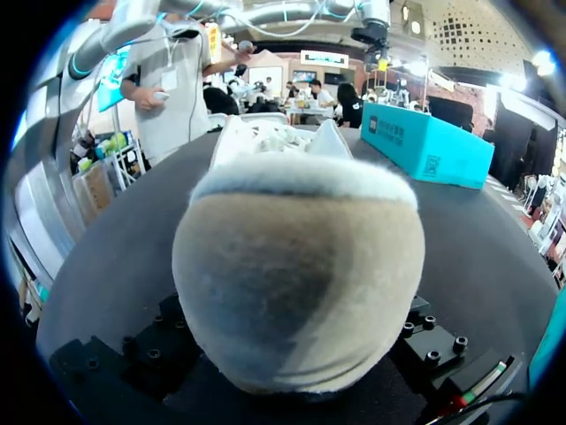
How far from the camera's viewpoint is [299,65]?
3618 millimetres

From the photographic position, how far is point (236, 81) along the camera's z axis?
213.9 centimetres

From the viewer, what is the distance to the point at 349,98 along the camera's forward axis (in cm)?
150.6

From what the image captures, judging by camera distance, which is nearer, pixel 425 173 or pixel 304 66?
pixel 425 173

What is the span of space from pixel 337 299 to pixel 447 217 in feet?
0.966

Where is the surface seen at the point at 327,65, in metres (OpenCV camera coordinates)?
(0.835, -3.942, 3.601)

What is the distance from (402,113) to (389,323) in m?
0.445

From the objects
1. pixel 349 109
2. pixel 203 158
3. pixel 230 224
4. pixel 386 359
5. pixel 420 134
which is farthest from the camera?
pixel 349 109

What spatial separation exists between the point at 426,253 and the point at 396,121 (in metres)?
0.345

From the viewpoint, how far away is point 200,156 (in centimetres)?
42.9

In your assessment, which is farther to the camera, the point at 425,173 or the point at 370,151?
the point at 370,151

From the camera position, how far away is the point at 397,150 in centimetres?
37.7

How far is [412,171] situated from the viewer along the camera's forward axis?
1.073 ft

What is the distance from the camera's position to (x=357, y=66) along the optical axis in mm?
3516

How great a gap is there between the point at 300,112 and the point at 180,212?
2488 millimetres

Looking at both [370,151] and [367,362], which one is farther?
[370,151]

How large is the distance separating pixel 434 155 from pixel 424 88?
5350 millimetres

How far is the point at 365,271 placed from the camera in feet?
0.138

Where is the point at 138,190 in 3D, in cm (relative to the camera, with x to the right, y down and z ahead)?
(-33.0, -5.7, 28.5)

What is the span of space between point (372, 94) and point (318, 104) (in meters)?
2.631

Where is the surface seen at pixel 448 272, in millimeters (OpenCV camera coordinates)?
(164, 58, 143)

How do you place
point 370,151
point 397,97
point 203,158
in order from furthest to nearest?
1. point 397,97
2. point 370,151
3. point 203,158

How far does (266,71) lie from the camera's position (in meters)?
3.600
